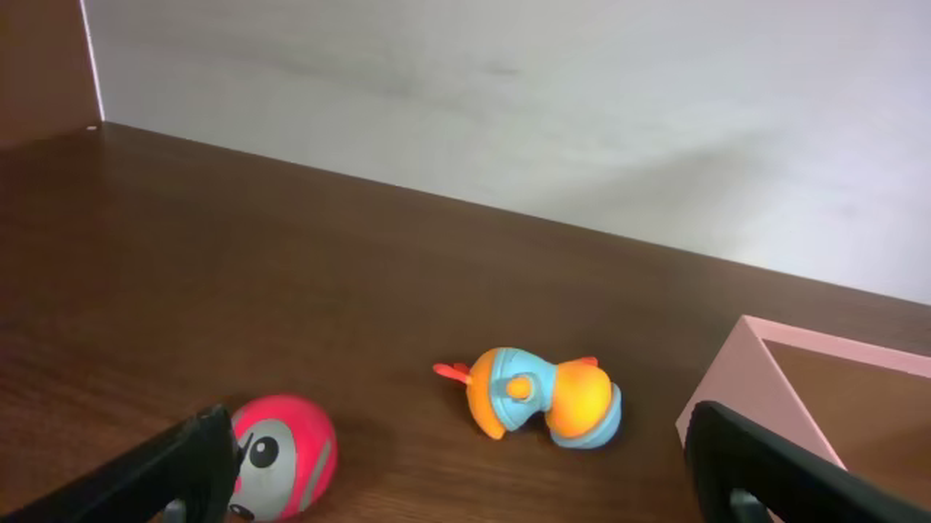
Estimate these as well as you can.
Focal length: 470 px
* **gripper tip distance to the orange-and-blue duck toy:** 194 mm.
